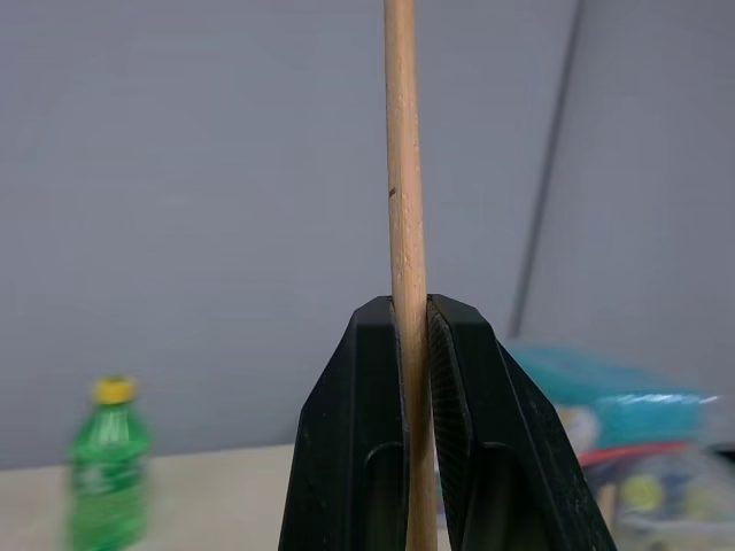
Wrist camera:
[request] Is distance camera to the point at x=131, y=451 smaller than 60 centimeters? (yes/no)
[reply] yes
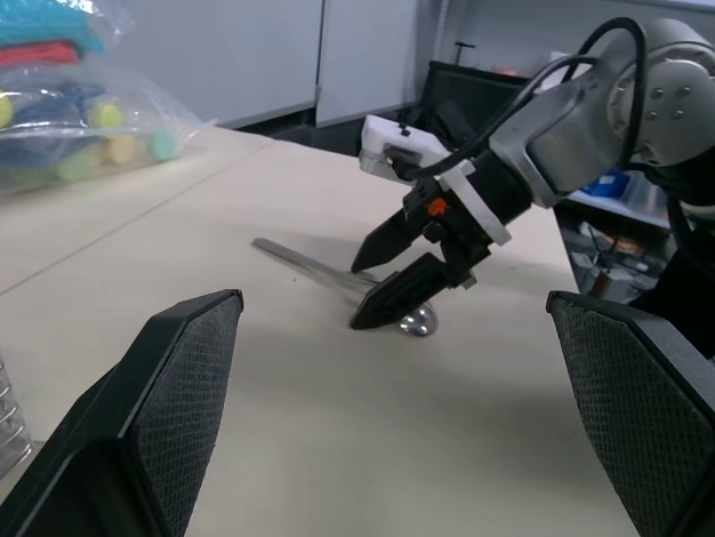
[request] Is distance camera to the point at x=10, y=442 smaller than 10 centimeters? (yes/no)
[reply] no
